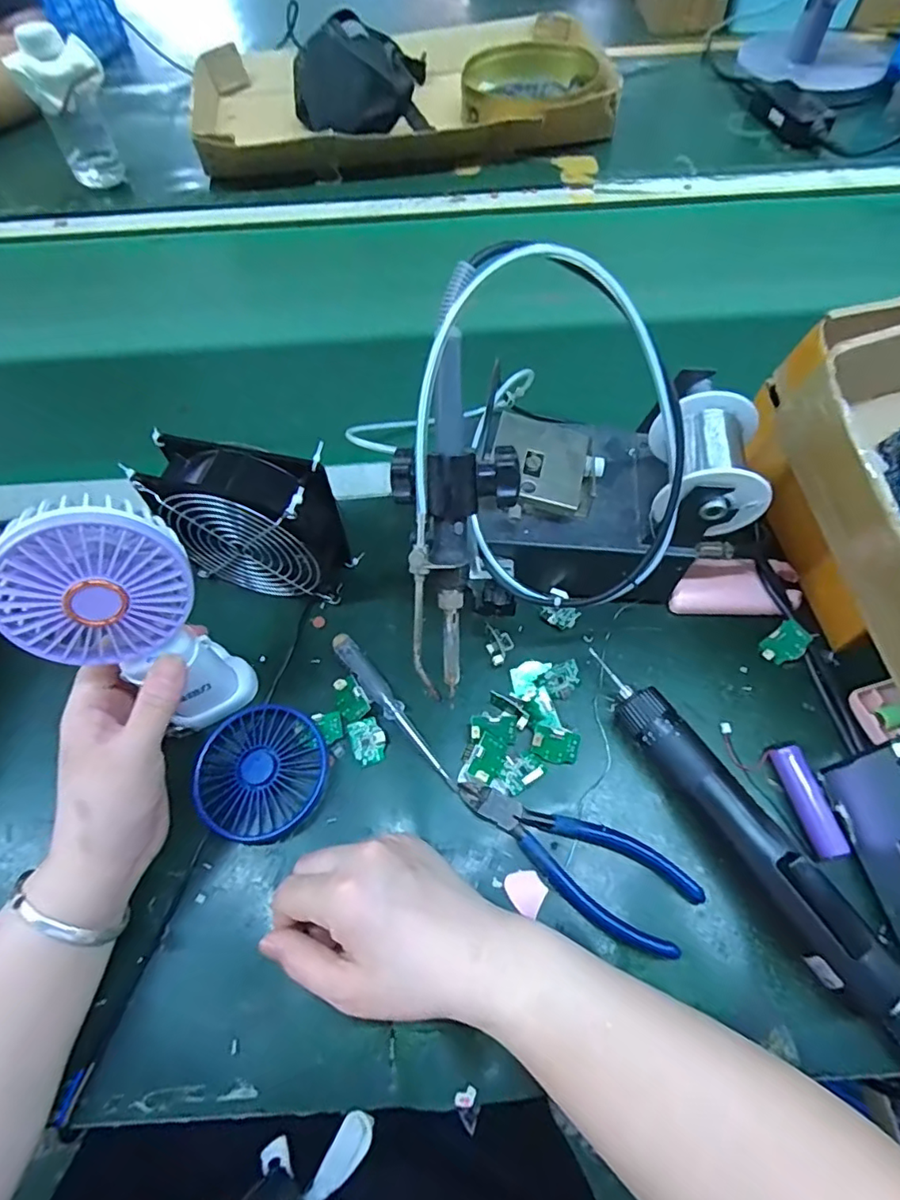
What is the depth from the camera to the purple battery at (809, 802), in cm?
35.9
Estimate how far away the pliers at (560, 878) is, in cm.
35.2
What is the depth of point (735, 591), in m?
0.420
